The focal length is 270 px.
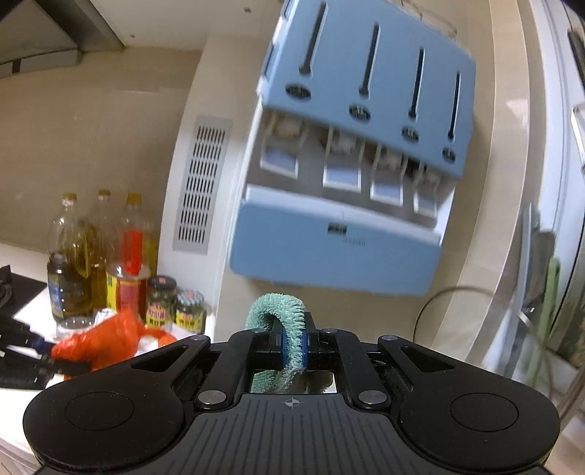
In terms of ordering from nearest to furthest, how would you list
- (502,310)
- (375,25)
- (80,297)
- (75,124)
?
(375,25) < (502,310) < (80,297) < (75,124)

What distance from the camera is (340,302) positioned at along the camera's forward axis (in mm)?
438

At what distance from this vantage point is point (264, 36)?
18.73 inches

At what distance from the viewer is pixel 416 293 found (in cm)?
38.8

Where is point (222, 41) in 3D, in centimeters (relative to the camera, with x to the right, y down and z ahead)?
(-14.4, -47.3, 48.2)

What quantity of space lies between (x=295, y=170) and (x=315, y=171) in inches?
1.03

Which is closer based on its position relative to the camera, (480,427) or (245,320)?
(480,427)

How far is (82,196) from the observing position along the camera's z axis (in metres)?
0.589

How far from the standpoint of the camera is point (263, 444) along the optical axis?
42 mm

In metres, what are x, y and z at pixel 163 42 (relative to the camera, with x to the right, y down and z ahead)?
(-0.311, -0.526, 0.500)

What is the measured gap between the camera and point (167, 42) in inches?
19.63

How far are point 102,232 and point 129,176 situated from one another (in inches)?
6.35

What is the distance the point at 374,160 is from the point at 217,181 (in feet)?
1.148

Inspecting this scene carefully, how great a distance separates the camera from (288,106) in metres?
0.275

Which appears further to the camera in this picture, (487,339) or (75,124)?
(75,124)

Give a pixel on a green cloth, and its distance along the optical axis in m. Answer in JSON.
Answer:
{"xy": [278, 311], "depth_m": 0.119}

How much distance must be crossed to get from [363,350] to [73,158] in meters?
0.829

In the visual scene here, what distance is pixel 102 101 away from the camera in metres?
0.540
